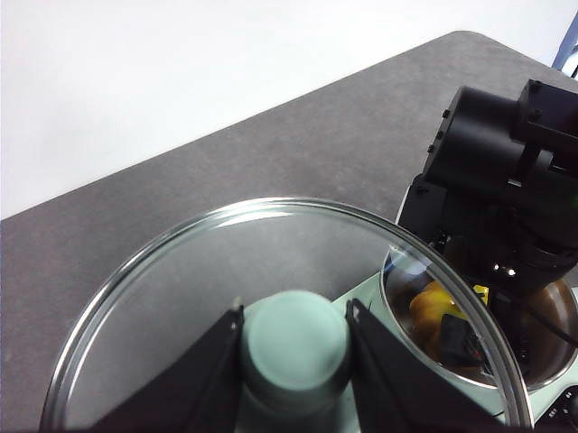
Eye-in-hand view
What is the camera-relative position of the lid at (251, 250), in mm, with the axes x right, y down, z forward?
(-18, 14, 169)
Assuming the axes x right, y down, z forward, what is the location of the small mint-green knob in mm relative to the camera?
(0, 30, 104)
